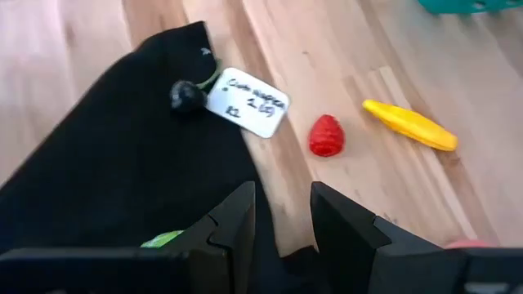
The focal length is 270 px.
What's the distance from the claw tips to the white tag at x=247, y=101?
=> about 9.0 cm
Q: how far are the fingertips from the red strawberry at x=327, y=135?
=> about 6.7 cm
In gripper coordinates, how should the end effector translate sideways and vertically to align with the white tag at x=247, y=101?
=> left by 2.1 cm; up by 2.4 cm
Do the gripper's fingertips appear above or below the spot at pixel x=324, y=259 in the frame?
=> above
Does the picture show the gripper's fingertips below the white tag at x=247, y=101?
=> yes
